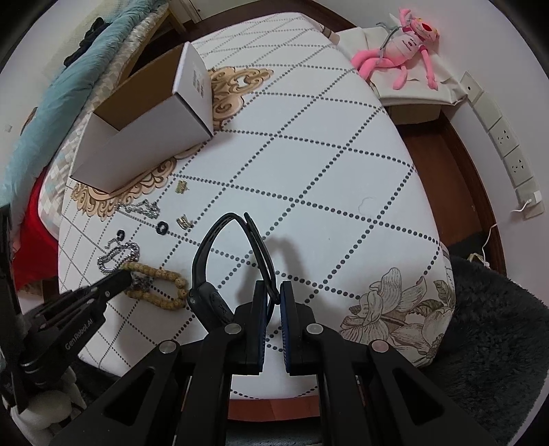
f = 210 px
**Question:** what depth is the black wristband watch at [209, 303] at
**Answer:** 10.7 centimeters

**Question:** How far away from the viewer does the surface at [205, 124] sit?
**Answer:** 17.4 centimeters

**Question:** Camera distance of the tabletop at [309, 154]?
**Answer:** 16.7 centimeters

**Question:** What's the range from the camera to the surface at [348, 226]?
**Answer:** 14.9 centimeters

**Question:** Is the surface at [436, 264] in front of the surface at [435, 168], as seen from the camera?
**Answer:** Yes

